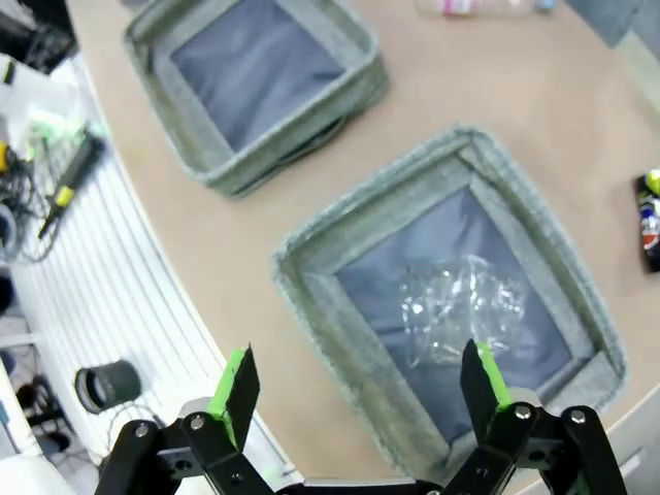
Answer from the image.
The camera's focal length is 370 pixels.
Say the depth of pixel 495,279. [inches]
The camera is 13.4 in from pixel 495,279.
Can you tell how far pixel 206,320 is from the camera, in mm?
Roughly 411 mm from the viewpoint.
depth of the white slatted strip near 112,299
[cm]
Somewhere near 61.0 cm.
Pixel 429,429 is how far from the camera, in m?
Somewhere near 0.344 m.
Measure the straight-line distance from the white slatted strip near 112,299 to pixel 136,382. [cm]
15.4 cm or so.
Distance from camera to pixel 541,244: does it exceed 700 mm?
No
